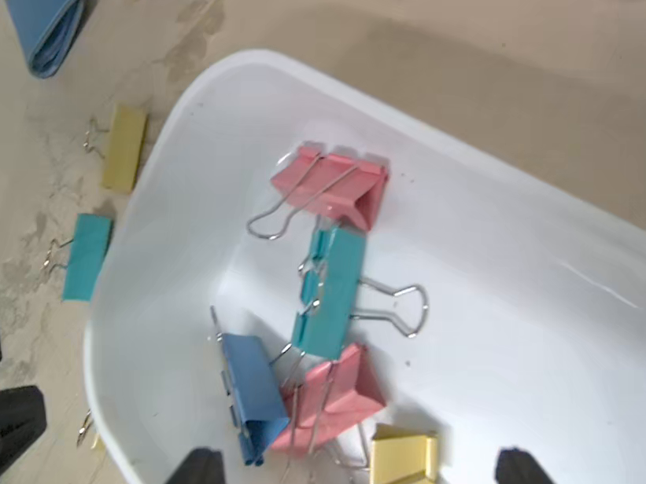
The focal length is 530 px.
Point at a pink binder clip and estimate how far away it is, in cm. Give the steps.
Pixel: (343, 392)
Edge pixels: (304, 377), (340, 434)
Size in the image = √((340 - 304)² + (434 - 377)²) = 67 px
Actual size ≈ 2.8 cm
Depth = focal length · actual size / size in the image = 530 · 2.8 / 67 = 22.1 cm
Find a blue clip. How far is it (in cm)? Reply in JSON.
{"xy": [259, 415], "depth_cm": 22.4}
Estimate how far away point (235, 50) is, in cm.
31.9
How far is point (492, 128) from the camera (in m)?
0.22
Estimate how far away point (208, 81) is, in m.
0.22
